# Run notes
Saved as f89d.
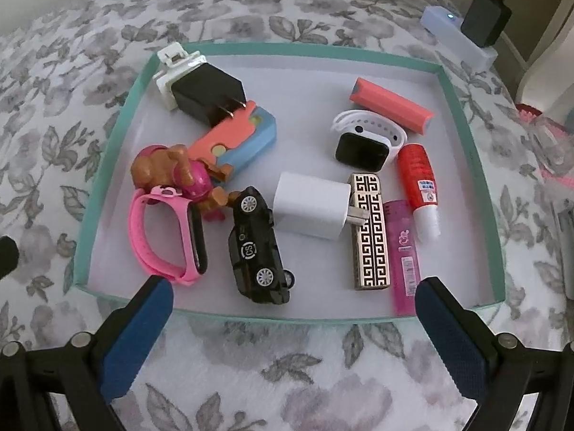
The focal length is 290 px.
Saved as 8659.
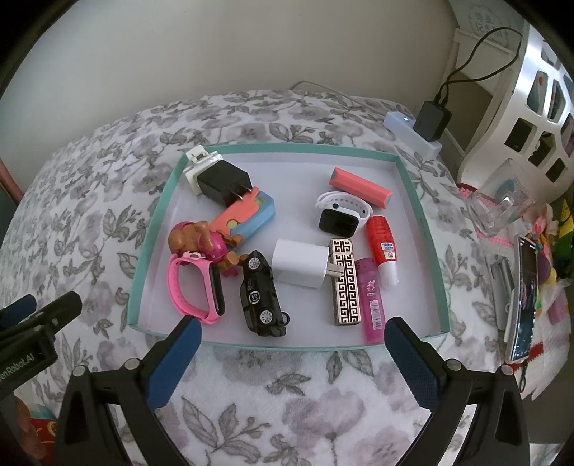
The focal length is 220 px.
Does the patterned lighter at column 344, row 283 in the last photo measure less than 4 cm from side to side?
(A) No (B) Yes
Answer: B
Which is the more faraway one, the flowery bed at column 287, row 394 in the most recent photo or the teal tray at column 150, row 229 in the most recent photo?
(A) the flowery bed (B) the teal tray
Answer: B
